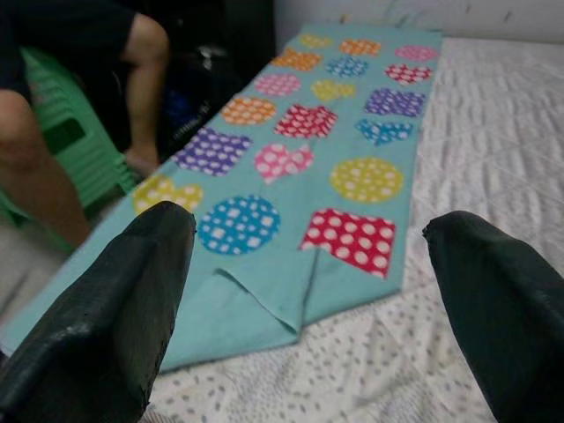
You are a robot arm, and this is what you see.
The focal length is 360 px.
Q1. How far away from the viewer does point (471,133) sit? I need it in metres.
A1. Relative to the camera, point (471,133) sits at a depth of 0.759 m.

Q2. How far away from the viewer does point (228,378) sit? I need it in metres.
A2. Relative to the camera, point (228,378) sits at a depth of 0.413 m.

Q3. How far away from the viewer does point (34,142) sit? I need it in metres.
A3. Relative to the camera, point (34,142) sits at a depth of 0.725 m.

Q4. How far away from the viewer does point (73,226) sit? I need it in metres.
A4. Relative to the camera, point (73,226) sits at a depth of 0.878 m.

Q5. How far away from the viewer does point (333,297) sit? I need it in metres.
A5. Relative to the camera, point (333,297) sits at a depth of 0.474 m.

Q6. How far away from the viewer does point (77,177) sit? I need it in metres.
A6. Relative to the camera, point (77,177) sits at a depth of 1.062 m.

